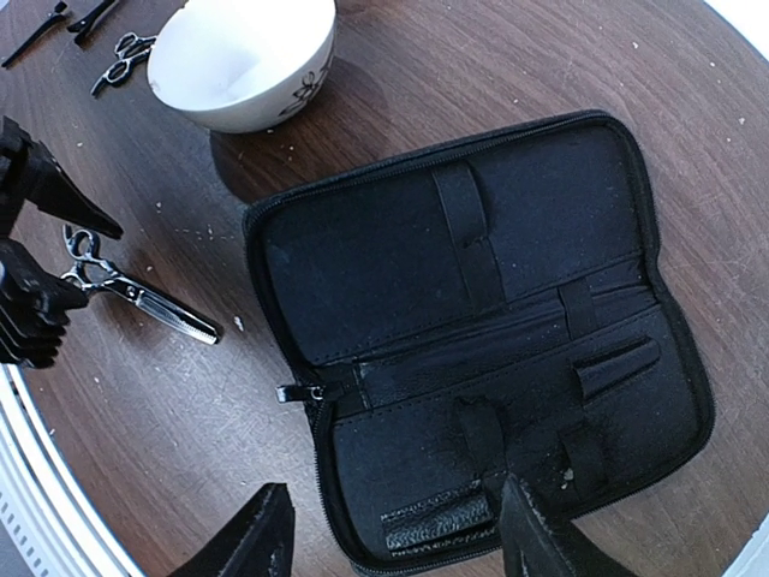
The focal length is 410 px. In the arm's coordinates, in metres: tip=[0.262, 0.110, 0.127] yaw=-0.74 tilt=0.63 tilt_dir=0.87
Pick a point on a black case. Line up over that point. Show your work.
Black case: at (476, 319)
Spot straight below the gripper: (403, 439)
Gap right in the picture ≈ 0.040 m
Gap up in the picture ≈ 0.060 m
Picture right, in the arm's axes = (cos(yaw), sin(yaw)) = (cos(-0.74), sin(-0.74)) = (0.738, -0.674)
Picture up, in the arm's axes = (-sin(yaw), cos(yaw)) = (0.674, 0.738)
Move = gap right * picture right + gap up * picture up = 0.040 * (0.738, -0.674) + 0.060 * (0.674, 0.738) = (0.070, 0.017) m
New position = tip + move = (0.262, 0.110) + (0.070, 0.017) = (0.332, 0.127) m
Distance to move = sqrt(0.070^2 + 0.017^2) = 0.072 m
Lined up to begin with (within 0.02 m)? 0.072 >= 0.02, so no
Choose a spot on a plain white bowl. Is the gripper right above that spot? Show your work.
Plain white bowl: at (238, 65)
Spot straight below the gripper: (403, 439)
Gap right in the picture ≈ -0.108 m
Gap up in the picture ≈ 0.237 m
Picture right, in the arm's axes = (cos(yaw), sin(yaw)) = (cos(-0.74), sin(-0.74)) = (0.738, -0.674)
Picture up, in the arm's axes = (-sin(yaw), cos(yaw)) = (0.674, 0.738)
Move = gap right * picture right + gap up * picture up = -0.108 * (0.738, -0.674) + 0.237 * (0.674, 0.738) = (0.080, 0.248) m
New position = tip + move = (0.262, 0.110) + (0.080, 0.248) = (0.342, 0.358) m
Distance to move = sqrt(0.080^2 + 0.248^2) = 0.261 m
Lined up (within 0.02 m)? 0.261 >= 0.02, so no
